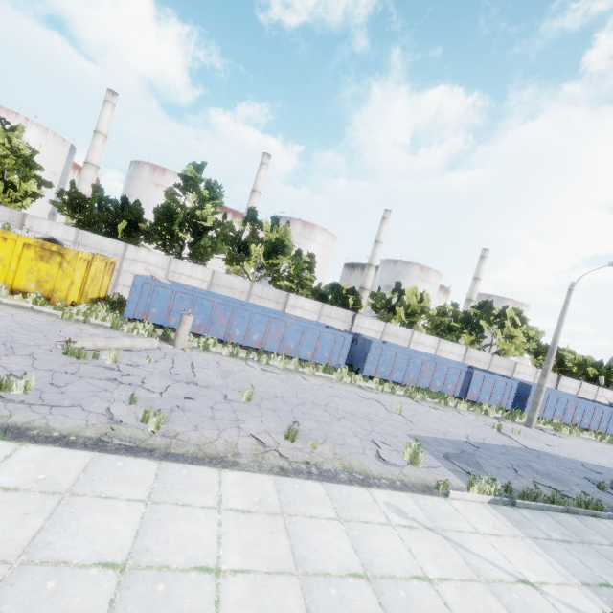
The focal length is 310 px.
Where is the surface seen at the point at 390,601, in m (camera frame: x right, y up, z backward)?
(1.05, -3.69, -3.83)

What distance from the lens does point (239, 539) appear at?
4090 millimetres

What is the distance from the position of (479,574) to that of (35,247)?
59.1ft

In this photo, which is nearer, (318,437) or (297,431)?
(297,431)

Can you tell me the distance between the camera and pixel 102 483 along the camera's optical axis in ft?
14.3

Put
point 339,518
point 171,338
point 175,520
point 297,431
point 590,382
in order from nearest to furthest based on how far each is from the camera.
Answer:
point 175,520
point 339,518
point 297,431
point 171,338
point 590,382

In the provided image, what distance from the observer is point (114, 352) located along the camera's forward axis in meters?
9.25

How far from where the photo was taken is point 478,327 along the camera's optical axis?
115ft

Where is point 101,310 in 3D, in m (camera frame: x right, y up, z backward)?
(-8.88, -0.19, -13.25)

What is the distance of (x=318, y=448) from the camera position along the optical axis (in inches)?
292

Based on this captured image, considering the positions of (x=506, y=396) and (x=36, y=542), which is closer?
(x=36, y=542)

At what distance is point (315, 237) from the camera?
5431 centimetres

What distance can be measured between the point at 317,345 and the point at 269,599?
13883 millimetres

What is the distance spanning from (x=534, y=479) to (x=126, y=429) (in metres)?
11.8

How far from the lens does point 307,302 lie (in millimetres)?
24188

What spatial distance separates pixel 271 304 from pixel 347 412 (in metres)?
13.7

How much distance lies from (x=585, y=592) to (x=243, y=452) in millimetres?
6285

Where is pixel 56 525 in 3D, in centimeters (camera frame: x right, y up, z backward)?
(-288, -253, -354)

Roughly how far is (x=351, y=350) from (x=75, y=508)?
17.5 metres

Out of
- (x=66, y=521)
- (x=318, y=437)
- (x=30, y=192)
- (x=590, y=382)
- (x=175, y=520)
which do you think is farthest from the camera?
(x=590, y=382)

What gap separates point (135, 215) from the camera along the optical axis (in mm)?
25078

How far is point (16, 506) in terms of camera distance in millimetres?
3627
